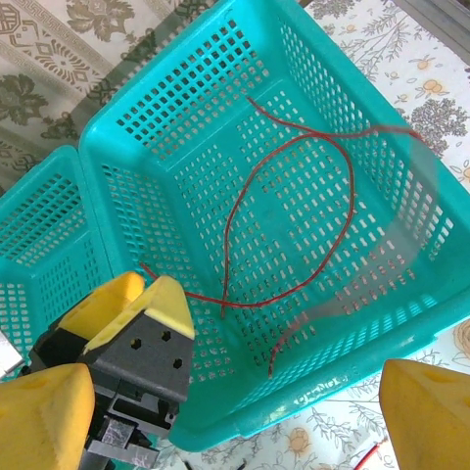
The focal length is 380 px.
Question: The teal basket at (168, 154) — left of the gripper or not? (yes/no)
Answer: Yes.

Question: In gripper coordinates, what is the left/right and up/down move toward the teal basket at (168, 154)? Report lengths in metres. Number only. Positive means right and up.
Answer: [-0.076, -0.038]

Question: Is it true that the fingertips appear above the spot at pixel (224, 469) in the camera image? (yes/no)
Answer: Yes.

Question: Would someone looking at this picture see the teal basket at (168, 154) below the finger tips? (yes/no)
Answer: No.

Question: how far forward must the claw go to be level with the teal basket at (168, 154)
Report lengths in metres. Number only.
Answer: 0.402

